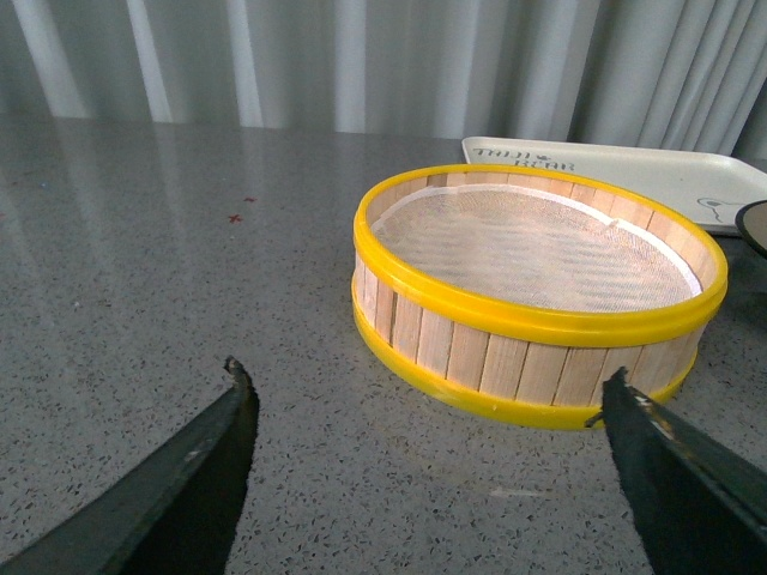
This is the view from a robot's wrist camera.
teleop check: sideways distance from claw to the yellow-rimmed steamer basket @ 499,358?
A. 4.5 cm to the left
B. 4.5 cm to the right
B.
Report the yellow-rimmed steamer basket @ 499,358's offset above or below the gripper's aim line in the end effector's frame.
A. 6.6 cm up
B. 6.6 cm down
B.
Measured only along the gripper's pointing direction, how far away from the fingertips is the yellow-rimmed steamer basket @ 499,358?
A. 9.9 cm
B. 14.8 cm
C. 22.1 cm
A.
